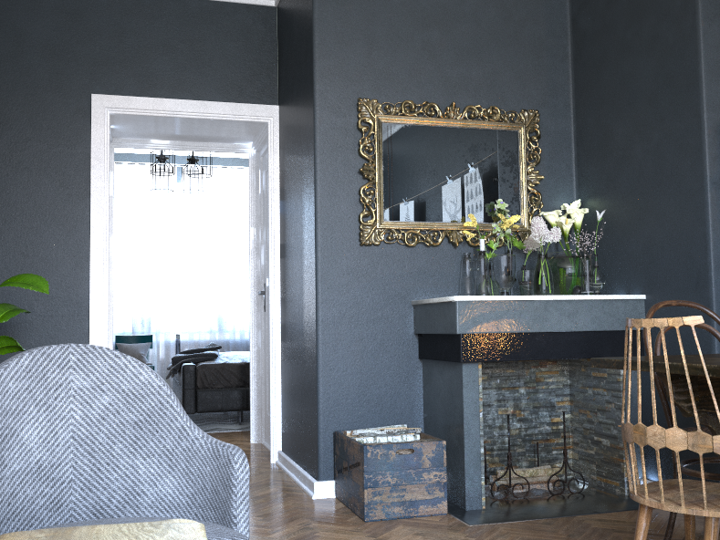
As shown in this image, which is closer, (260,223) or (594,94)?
(594,94)

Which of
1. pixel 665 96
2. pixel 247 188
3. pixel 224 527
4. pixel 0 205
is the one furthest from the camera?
pixel 247 188

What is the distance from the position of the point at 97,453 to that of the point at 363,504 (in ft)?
5.88

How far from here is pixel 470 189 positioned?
14.2 ft

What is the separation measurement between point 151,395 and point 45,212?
3.29 metres

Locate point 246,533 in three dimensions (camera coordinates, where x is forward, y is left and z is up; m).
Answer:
(1.79, 0.25, -0.58)

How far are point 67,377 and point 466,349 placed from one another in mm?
2090

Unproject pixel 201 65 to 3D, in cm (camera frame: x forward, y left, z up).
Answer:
(517, 101, 130)

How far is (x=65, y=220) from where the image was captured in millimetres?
4897

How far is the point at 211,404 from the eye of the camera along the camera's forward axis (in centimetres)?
673

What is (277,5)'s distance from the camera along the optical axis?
5.30m

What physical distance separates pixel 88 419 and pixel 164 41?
371 cm

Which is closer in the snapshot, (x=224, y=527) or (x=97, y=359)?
(x=224, y=527)

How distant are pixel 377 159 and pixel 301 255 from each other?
706 mm

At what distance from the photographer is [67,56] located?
16.3 feet

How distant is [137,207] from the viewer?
9405mm

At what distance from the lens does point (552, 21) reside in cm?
456

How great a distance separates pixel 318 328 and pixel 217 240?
5.75 m

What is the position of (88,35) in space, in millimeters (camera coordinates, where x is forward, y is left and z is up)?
(5010, 1655, 1437)

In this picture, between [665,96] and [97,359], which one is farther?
[665,96]

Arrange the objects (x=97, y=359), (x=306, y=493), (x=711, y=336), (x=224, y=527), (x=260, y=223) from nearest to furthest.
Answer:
(x=224, y=527) < (x=97, y=359) < (x=711, y=336) < (x=306, y=493) < (x=260, y=223)

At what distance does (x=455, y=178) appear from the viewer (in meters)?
4.32

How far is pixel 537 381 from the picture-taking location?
14.2ft
